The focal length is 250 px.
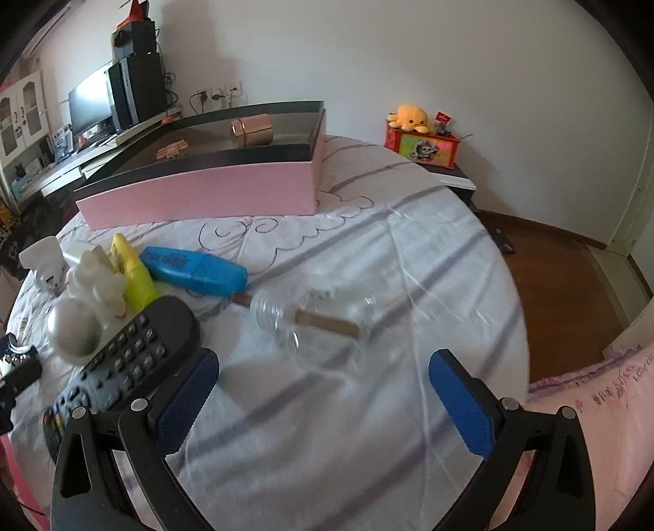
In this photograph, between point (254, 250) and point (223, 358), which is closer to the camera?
point (223, 358)

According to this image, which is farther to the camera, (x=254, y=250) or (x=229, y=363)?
(x=254, y=250)

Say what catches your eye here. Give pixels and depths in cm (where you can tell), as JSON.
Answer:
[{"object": "colourful box", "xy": [426, 143], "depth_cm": 92.2}, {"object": "blue case", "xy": [195, 271], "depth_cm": 13.5}, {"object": "remote", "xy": [126, 360], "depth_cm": 9.6}, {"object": "clear glass bottle", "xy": [314, 323]}]

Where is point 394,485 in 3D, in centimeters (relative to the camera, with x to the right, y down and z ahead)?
(2.9, 8.1, 7.2)

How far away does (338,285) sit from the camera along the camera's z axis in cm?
14.2

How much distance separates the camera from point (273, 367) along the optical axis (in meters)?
0.110

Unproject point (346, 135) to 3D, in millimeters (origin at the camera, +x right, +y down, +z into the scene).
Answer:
(126, -724, 1111)

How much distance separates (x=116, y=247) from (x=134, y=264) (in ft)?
0.143

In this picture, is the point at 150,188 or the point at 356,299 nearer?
the point at 356,299

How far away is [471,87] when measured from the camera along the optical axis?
0.810m

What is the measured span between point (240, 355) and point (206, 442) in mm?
46

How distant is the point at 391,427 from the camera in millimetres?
89

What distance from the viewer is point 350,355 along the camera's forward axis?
0.113 metres

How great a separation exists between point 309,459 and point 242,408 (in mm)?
36

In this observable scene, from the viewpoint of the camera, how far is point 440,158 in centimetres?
96.7

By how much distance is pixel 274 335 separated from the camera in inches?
4.77

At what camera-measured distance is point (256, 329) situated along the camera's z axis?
12.4cm

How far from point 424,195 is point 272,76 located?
1153mm
